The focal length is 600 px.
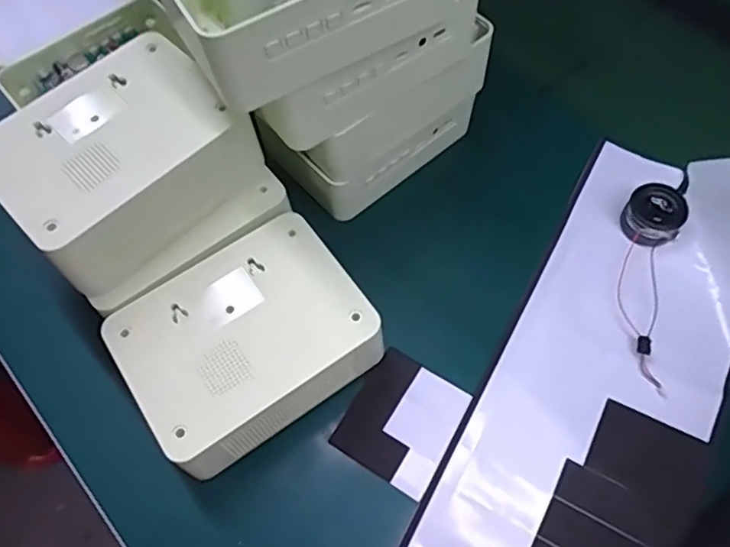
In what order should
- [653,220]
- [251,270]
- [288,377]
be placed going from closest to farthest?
[288,377]
[251,270]
[653,220]

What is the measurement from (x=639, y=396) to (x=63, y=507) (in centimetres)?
104.0

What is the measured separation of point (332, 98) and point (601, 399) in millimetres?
247

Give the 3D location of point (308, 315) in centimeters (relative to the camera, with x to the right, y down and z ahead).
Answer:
(-3.3, 2.5, 34.8)

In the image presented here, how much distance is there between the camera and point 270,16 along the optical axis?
27.2cm

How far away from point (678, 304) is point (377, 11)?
0.886 ft

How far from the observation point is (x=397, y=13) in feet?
1.01

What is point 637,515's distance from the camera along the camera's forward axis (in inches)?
13.37

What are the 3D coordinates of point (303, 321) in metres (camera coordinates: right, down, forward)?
(-0.036, 0.028, 0.347)

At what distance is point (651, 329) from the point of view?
38.7 centimetres

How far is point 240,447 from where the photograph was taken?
344 mm

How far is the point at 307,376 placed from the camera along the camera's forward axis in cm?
33.2

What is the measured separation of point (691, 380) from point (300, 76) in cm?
30.0

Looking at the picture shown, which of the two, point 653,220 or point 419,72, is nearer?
point 419,72

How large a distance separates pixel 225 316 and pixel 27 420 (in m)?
0.86

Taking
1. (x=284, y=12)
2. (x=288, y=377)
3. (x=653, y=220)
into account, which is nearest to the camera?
(x=284, y=12)

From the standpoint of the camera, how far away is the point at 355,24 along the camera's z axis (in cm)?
29.9

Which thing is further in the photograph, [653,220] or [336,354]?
[653,220]

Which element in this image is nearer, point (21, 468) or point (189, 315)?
point (189, 315)

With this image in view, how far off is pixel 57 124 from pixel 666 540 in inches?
16.58

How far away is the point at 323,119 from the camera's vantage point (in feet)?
1.13

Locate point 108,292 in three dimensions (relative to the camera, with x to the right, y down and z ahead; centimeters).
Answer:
(-15.4, 1.1, 35.9)

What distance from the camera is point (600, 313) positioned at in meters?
0.40
